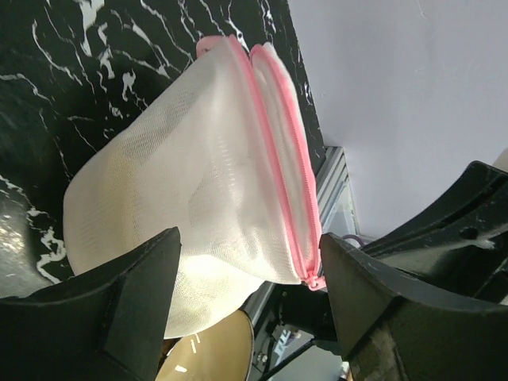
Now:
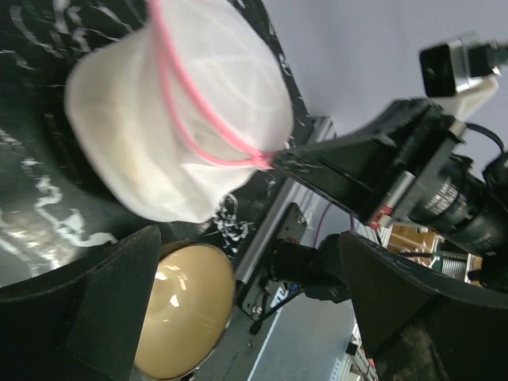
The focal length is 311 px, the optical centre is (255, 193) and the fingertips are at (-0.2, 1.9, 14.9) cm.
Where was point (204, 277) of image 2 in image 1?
[220, 338]
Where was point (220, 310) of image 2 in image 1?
[235, 375]
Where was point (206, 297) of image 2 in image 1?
[221, 357]
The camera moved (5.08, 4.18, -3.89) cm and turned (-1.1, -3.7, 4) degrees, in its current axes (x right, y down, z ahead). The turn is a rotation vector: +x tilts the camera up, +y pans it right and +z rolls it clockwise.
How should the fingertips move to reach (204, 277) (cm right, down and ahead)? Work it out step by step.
In image 1: (220, 338)
Lens distortion: small
Corrected for the turn = (220, 338) rotated by (1.1, 3.7, -4) degrees = (250, 332)
Shift in y = 332 - 277 = 55 px
Pixels from centre = 332 - 193 = 139 px
Depth = (focal length * move down - pixels from centre * move ahead) / shift = (311 * 4.18 - 139 * (-3.89)) / 55 = (1299.98 - (-540.71)) / 55 = 1840.69 / 55 = 33.5 cm
Right of the camera = (x - centre x) * depth / focal length = (204 - 255) * 33.5 / 311 = -5.5 cm
Down from the camera = (y - centre y) * depth / focal length = (277 - 193) * 33.5 / 311 = 9.0 cm
Offset = (right, down, depth) - fingertips = (-5.5, 9.0, 33.5) - (-0.2, 1.9, 14.9) = (-5.3, 7.1, 18.6) cm
If I closed now, would that point be between the fingertips? no
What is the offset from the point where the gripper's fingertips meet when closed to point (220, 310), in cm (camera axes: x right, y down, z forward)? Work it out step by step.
In image 1: (235, 375)
Lens distortion: small
Corrected for the turn = (235, 375) rotated by (1.1, 3.7, -4) degrees = (268, 367)
Shift in y = 367 - 310 = 57 px
Pixels from centre = 367 - 193 = 174 px
Depth = (focal length * move down - pixels from centre * move ahead) / shift = (311 * 4.18 - 174 * (-3.89)) / 57 = (1299.98 - (-676.86)) / 57 = 1976.84 / 57 = 34.7 cm
Right of the camera = (x - centre x) * depth / focal length = (220 - 255) * 34.7 / 311 = -3.9 cm
Down from the camera = (y - centre y) * depth / focal length = (310 - 193) * 34.7 / 311 = 13.1 cm
Offset = (right, down, depth) - fingertips = (-3.9, 13.1, 34.7) - (-0.2, 1.9, 14.9) = (-3.7, 11.2, 19.8) cm
If I closed now, would that point be between the fingertips? no
